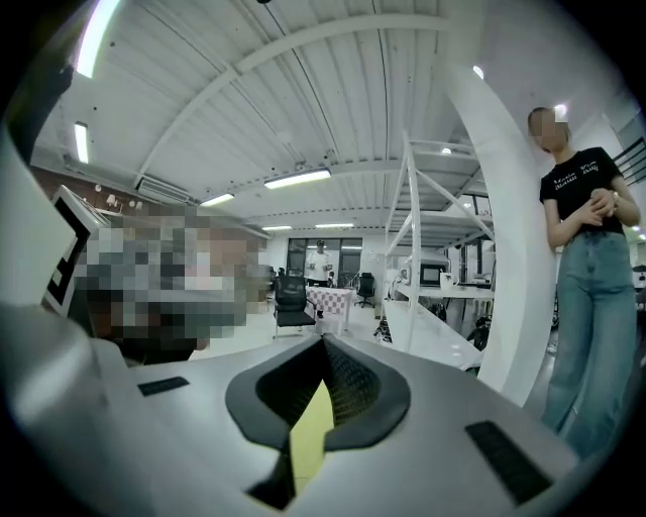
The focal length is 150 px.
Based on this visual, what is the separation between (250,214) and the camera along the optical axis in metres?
4.70

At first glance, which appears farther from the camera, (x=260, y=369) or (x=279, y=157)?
(x=279, y=157)

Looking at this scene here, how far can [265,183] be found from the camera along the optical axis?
2318 millimetres

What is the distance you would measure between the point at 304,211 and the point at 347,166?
238.0cm

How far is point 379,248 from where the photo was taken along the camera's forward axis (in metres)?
4.92

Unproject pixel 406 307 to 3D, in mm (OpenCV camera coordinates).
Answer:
(1157, 676, 1944)

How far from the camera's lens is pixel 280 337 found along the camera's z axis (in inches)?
83.54

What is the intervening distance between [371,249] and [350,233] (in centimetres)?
88.9

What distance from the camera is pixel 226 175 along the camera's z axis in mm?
2552

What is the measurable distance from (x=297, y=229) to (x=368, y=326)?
3632 mm

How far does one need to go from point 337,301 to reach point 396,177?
7.827 ft

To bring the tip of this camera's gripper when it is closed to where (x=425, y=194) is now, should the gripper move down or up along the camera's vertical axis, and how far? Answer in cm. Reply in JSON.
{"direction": "up", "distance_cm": 64.9}

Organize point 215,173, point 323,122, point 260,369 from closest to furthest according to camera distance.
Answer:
1. point 260,369
2. point 323,122
3. point 215,173

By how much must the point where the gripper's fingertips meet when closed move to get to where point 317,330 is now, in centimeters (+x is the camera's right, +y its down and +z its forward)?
(-10.6, 118.1, 239.1)

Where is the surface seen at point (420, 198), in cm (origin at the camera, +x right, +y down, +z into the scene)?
(93.3, -59.2, 127.7)

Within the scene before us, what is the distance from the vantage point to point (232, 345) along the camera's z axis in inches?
67.50

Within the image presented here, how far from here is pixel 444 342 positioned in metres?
0.82

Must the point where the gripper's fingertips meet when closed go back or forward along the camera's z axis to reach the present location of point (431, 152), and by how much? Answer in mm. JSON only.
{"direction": "forward", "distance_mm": 594}

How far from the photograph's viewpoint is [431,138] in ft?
4.69

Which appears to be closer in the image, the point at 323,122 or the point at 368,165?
the point at 323,122

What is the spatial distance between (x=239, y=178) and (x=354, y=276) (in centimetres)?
413.7

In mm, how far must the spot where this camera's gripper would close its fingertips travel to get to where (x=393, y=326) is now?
1450

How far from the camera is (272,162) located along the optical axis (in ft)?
7.49

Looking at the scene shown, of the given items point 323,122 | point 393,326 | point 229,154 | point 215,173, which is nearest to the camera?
point 393,326

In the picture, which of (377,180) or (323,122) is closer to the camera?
(323,122)

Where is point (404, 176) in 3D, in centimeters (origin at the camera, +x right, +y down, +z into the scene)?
(59.4, -61.7, 97.1)

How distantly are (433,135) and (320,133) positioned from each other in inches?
58.05
